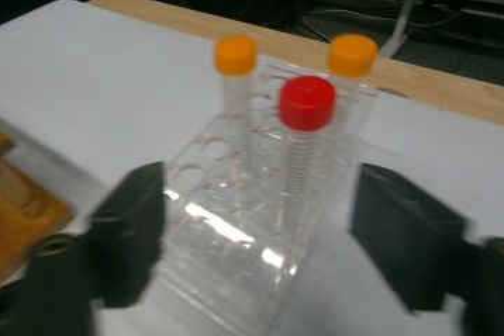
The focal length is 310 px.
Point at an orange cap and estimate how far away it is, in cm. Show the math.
Position in the image: (352, 49)
Edges: (330, 55), (375, 55)
Apparent span = 375 - 330 = 45 px
Real span ≈ 1.9 cm
Distance = focal length * real span / apparent span = 310 * 1.9 / 45 = 13.1 cm
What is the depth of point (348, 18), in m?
1.72
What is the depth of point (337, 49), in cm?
14.0
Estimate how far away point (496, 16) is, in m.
1.61
